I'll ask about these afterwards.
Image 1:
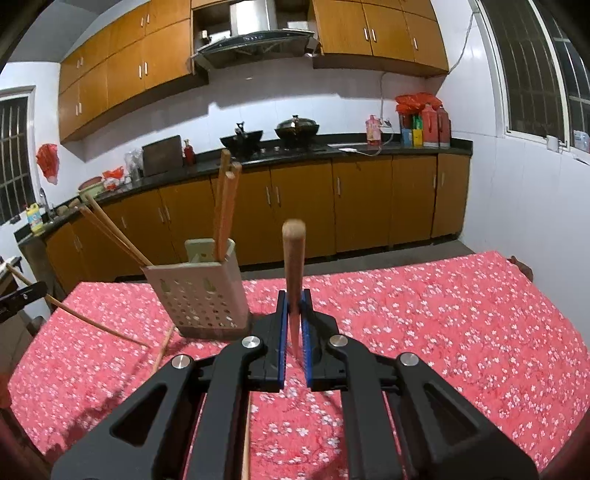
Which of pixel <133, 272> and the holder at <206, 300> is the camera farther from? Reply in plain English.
Pixel <133, 272> lies farther out.
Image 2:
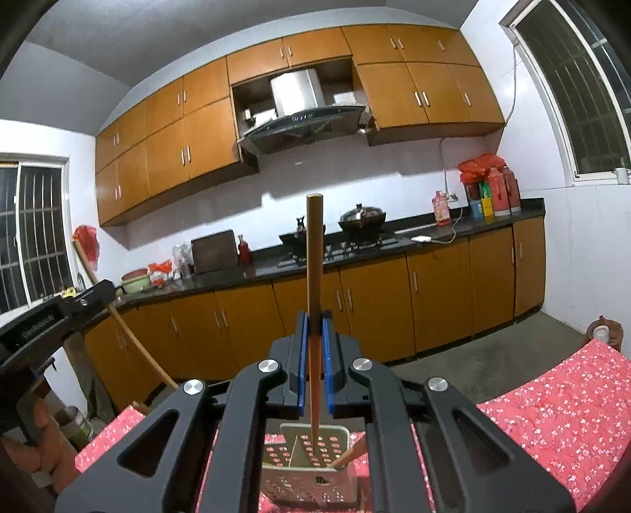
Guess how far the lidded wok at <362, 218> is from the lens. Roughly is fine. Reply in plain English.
1.5 m, roughly.
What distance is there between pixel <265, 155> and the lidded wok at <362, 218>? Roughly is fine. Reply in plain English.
1.0 m or so.
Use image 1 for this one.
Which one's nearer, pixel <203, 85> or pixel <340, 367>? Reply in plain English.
Pixel <340, 367>, I think.
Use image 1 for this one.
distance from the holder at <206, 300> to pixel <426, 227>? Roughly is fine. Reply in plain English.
1.7 m or so.
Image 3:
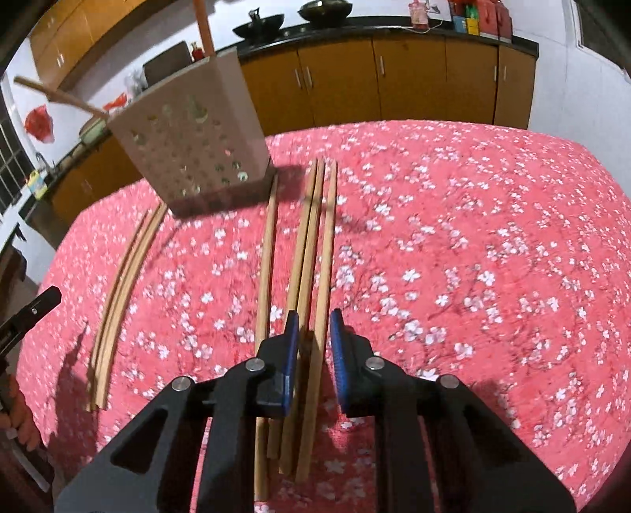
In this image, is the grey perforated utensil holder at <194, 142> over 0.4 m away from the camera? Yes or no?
no
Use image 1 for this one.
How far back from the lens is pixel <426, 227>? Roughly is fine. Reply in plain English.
I'd say 1.6 m.
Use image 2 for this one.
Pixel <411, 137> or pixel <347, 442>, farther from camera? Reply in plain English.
Pixel <411, 137>, I'd say.
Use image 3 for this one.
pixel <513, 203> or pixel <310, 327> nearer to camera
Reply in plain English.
It's pixel <310, 327>.
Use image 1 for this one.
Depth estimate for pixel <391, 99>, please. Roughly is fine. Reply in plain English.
1.7 m from the camera.
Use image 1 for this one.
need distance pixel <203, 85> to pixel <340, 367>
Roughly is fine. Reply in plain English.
Roughly 2.1 m in a straight line.
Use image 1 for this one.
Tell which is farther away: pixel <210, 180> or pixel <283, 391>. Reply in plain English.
I think pixel <210, 180>.
